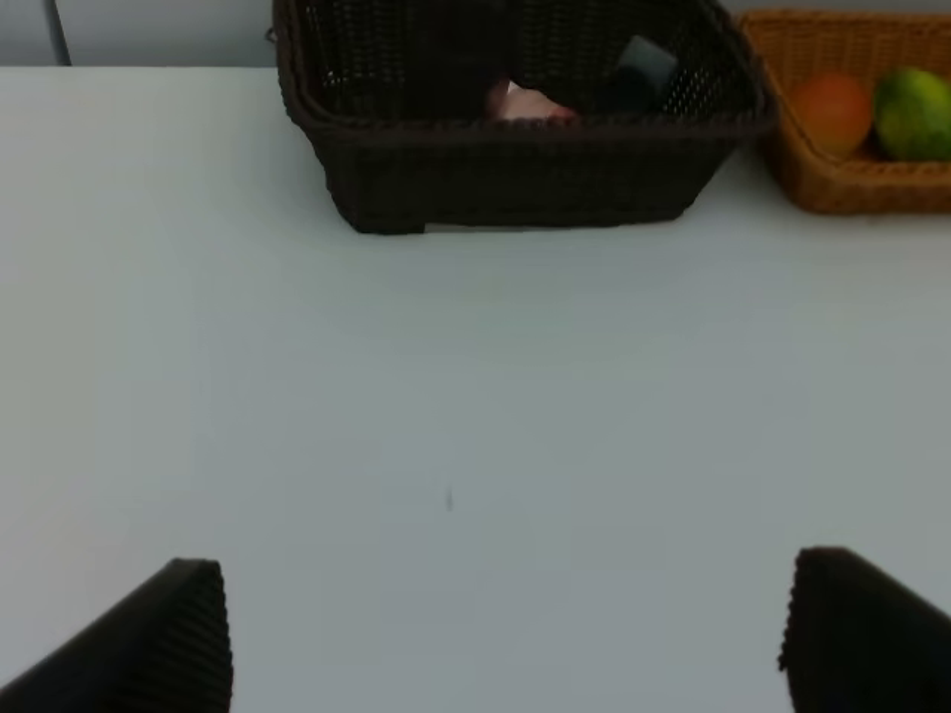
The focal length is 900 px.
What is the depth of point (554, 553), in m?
0.460
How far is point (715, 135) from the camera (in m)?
0.531
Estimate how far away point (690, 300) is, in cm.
59.8
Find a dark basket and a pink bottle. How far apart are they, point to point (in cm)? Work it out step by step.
Dark basket: pixel (520, 170), depth: about 53.2 cm
Pink bottle: pixel (523, 104), depth: about 62.0 cm
Difference across the image: about 6.3 cm
Depth difference = 62.0 - 53.2 = 8.8 cm
Distance = sqrt(difference across the image^2 + depth difference^2) = sqrt(6.3^2 + 8.8^2) = 10.8 cm
